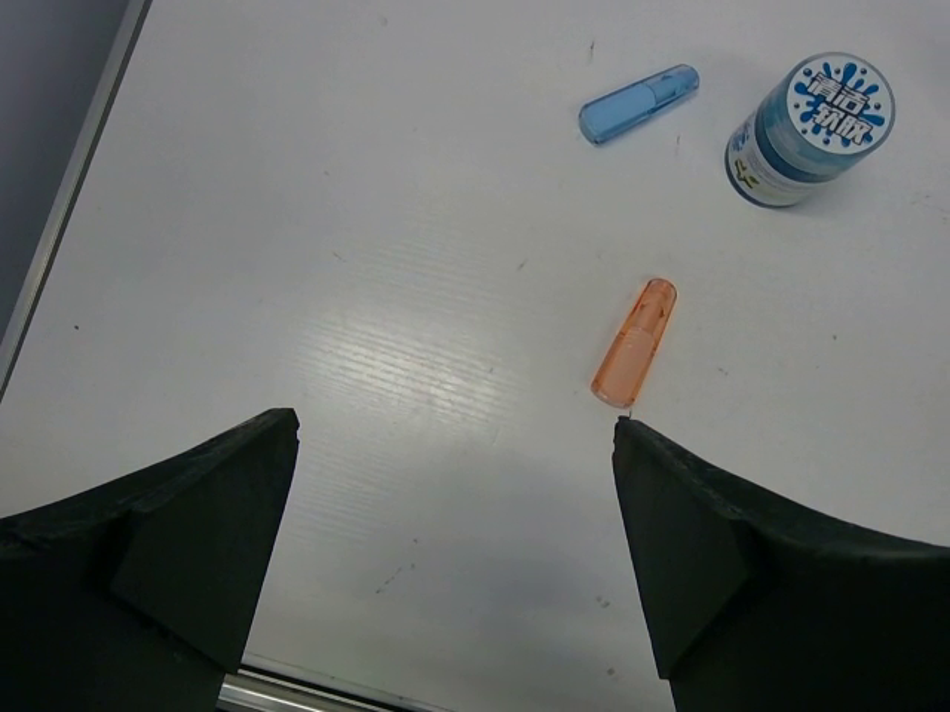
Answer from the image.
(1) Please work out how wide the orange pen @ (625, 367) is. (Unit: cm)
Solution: 2.5
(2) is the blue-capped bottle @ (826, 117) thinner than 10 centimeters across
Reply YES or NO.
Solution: YES
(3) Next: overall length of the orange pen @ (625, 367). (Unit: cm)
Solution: 8.6
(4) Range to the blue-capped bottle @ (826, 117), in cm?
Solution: 31.5
